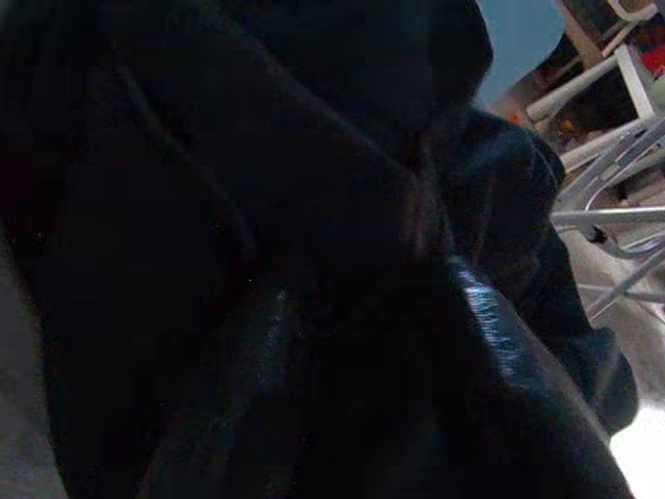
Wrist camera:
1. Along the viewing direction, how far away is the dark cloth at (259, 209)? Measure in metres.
About 0.092 metres
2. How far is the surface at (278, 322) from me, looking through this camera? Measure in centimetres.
About 7.0 centimetres
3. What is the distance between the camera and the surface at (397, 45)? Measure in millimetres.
About 104 millimetres
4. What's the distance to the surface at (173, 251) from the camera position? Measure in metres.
About 0.091 metres
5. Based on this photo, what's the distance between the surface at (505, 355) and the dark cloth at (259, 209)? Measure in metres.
About 0.057 metres
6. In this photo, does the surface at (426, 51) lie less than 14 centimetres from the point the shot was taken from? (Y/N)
Y
